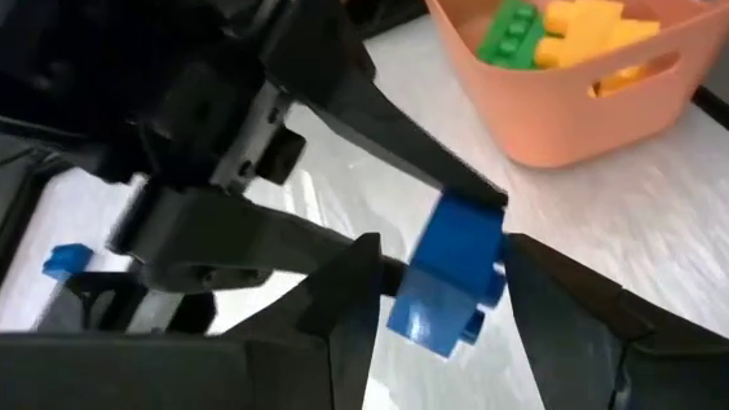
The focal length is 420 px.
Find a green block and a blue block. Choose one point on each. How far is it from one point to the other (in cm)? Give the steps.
Green block: at (513, 35), depth ≈ 42.1 cm
Blue block: at (71, 255), depth ≈ 43.2 cm
Offset in the image plane ≈ 51.0 cm
Depth offset = 43.2 − 42.1 = 1.1 cm
Straight-line distance = √(offset in the image plane² + depth offset²) = √(51.0² + 1.1²) = 51.0 cm
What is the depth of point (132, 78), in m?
0.116
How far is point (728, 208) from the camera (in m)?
0.287
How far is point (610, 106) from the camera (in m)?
0.284
